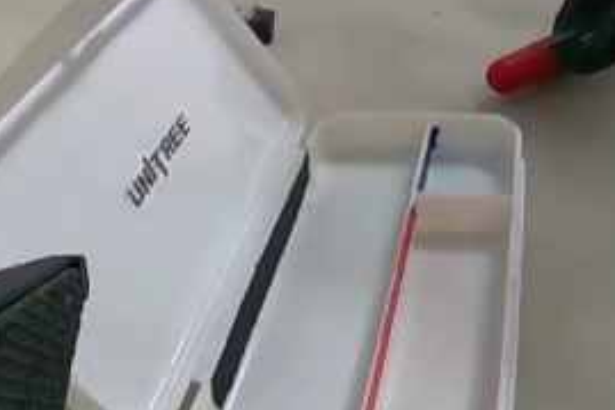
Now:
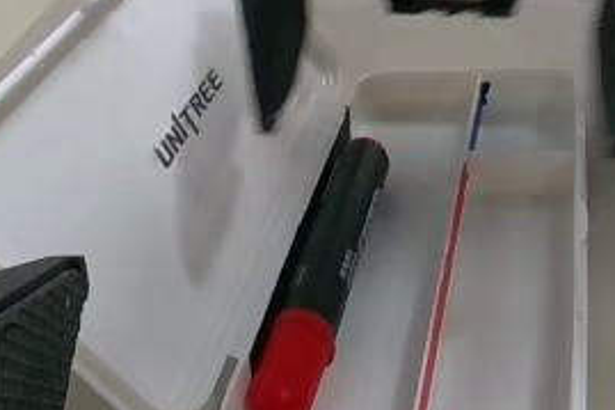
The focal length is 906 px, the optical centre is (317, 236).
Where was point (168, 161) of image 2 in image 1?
[138, 201]
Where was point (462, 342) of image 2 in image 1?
[406, 368]
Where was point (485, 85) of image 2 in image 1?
[435, 130]
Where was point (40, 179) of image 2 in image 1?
[22, 219]
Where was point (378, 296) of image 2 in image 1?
[331, 326]
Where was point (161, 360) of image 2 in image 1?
[130, 384]
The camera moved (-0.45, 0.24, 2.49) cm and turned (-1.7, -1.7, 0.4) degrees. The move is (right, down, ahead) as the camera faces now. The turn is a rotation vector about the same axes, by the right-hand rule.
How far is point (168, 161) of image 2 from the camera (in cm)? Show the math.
Match in image 1: (138, 201)
Lens distortion: small
Without the rotation = (138, 201) rotated by (1.7, 1.7, -0.4) degrees = (165, 175)
Shift in y = 175 - 161 = 14 px
Pixels from centre = 175 - 236 = -61 px
Depth = (focal length * move down - pixels from centre * move ahead) / shift = (906 * 0.24 - (-61) * 2.49) / 14 = (217.44 - (-151.89)) / 14 = 369.33 / 14 = 26.4 cm
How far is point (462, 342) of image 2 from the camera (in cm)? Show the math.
Match in image 1: (406, 368)
Lens distortion: small
Without the rotation = (406, 368) rotated by (1.7, 1.7, -0.4) degrees = (434, 340)
Shift in x = 434 - 462 = -28 px
Pixels from centre = 434 - 317 = 117 px
Depth = (focal length * move right - pixels from centre * move ahead) / shift = (906 * (-0.45) - 117 * 2.49) / (-28) = (-407.7 - 291.33) / (-28) = -699.03 / (-28) = 25.0 cm
